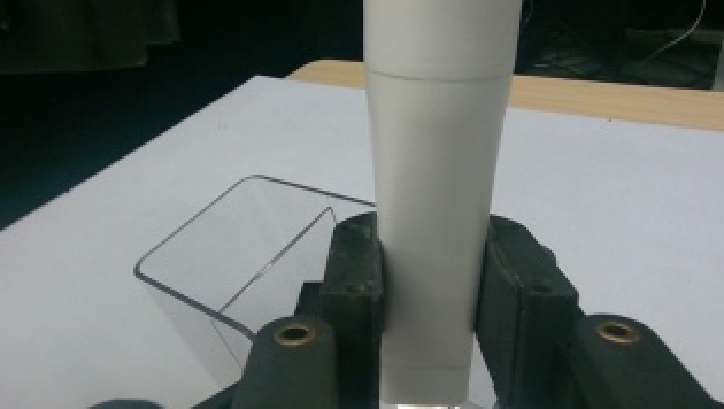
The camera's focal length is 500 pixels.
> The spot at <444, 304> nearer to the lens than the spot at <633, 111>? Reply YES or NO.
YES
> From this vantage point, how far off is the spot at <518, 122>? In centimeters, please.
~38.6 cm
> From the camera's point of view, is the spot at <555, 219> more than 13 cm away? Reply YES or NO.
YES
